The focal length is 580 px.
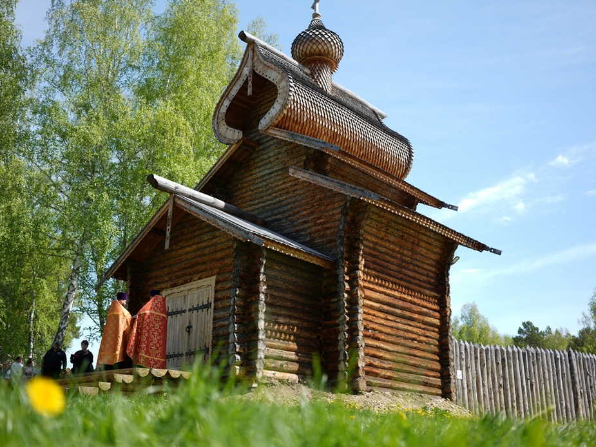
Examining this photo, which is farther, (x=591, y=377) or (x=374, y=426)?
(x=591, y=377)

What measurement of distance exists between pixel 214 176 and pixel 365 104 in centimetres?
577

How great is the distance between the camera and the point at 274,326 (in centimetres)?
1058

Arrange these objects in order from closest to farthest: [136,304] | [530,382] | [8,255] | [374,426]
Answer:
[374,426] < [136,304] < [530,382] < [8,255]

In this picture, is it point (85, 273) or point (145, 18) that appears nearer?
point (85, 273)

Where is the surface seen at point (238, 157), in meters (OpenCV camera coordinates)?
(-1.48, -1.63, 14.27)

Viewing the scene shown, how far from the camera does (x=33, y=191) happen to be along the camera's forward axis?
1947 cm

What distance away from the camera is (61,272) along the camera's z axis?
27730 mm

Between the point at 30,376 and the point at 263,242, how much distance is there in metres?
8.69

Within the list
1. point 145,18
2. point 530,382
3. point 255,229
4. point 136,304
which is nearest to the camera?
point 255,229

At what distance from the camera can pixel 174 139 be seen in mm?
19042

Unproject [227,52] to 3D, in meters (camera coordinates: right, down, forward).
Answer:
(-2.89, -6.98, 23.64)

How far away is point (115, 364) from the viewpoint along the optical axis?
10.8m

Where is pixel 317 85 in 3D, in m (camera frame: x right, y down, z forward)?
(0.48, -3.45, 14.56)

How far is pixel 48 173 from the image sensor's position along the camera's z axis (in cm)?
1964

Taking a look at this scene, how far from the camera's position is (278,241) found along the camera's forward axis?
10269 millimetres

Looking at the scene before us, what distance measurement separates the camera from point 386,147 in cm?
1532

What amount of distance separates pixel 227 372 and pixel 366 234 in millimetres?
3845

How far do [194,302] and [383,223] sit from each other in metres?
4.19

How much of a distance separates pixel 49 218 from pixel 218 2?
37.7 ft

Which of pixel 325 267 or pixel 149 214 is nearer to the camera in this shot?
pixel 325 267

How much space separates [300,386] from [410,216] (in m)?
4.01

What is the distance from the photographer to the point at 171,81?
861 inches
